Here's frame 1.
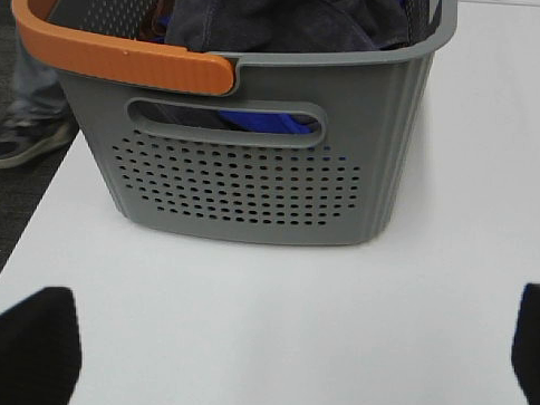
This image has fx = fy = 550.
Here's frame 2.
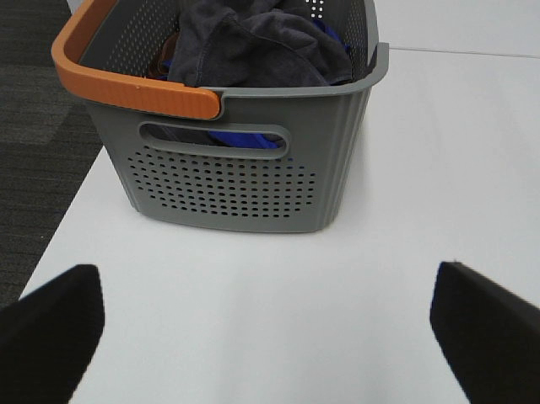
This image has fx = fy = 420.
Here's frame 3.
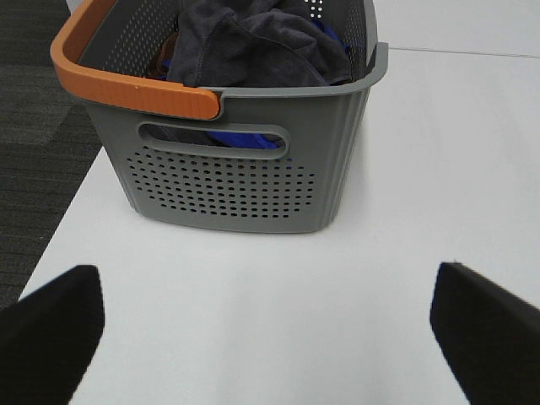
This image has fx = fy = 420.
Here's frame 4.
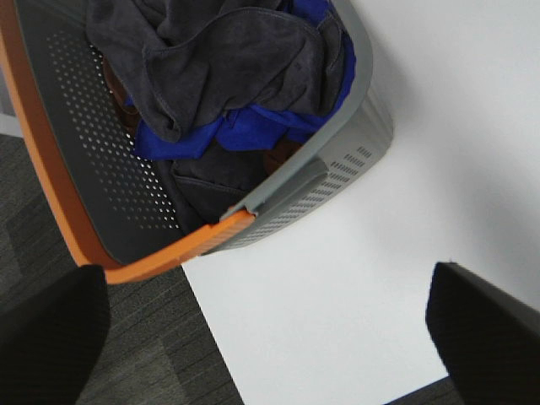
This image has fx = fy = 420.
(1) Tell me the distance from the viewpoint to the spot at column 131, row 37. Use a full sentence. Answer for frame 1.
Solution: Relative to the camera, the spot at column 131, row 37 sits at a depth of 49.8 cm.
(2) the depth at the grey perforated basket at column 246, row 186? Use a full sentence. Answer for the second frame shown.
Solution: Measured from the camera, the grey perforated basket at column 246, row 186 is 37.4 cm away.
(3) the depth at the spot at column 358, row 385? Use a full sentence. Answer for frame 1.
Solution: In camera coordinates, the spot at column 358, row 385 has a depth of 37.0 cm.
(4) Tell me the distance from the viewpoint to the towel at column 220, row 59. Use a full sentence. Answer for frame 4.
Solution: The distance from the camera to the towel at column 220, row 59 is 40.9 cm.
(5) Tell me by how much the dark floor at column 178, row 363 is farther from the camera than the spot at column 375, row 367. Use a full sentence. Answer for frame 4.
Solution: With the spot at column 375, row 367 set to zero depth, the dark floor at column 178, row 363 sits at 95.6 cm.
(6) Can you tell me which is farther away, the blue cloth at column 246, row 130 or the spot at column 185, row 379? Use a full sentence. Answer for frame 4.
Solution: Comparing how far the blue cloth at column 246, row 130 and the spot at column 185, row 379 are from the camera, the farther is the spot at column 185, row 379.
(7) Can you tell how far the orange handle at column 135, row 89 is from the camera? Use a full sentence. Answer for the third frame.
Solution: Seen from the camera, the orange handle at column 135, row 89 lies at a depth of 29.4 cm.
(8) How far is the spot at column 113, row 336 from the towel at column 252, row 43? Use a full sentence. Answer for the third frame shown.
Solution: From the spot at column 113, row 336 to the towel at column 252, row 43 it is 31.6 cm.
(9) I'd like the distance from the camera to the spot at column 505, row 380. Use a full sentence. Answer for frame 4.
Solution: The spot at column 505, row 380 lies at roughly 8.8 cm from the camera.
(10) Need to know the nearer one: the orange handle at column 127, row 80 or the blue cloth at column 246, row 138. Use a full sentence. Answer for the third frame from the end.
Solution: Between the blue cloth at column 246, row 138 and the orange handle at column 127, row 80, the nearer to the camera turns out to be the orange handle.
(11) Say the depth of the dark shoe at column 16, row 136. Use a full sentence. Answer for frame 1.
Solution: The camera is separated from the dark shoe at column 16, row 136 by 150.3 cm.
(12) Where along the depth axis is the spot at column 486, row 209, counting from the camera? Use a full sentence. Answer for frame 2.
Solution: The z-distance from the camera to the spot at column 486, row 209 is 46.5 cm.
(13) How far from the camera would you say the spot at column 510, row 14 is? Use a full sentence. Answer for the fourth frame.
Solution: Measured from the camera, the spot at column 510, row 14 is 38.1 cm away.
